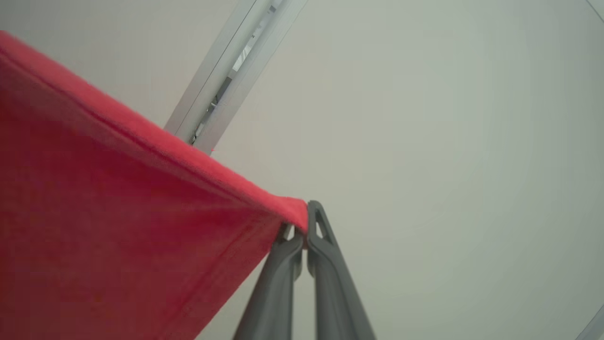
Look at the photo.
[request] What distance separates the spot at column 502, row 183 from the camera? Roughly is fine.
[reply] 38 cm
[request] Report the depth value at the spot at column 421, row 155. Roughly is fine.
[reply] 37 cm
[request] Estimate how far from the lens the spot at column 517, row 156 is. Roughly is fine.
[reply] 37 cm
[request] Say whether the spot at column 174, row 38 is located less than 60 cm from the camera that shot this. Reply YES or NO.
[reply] YES
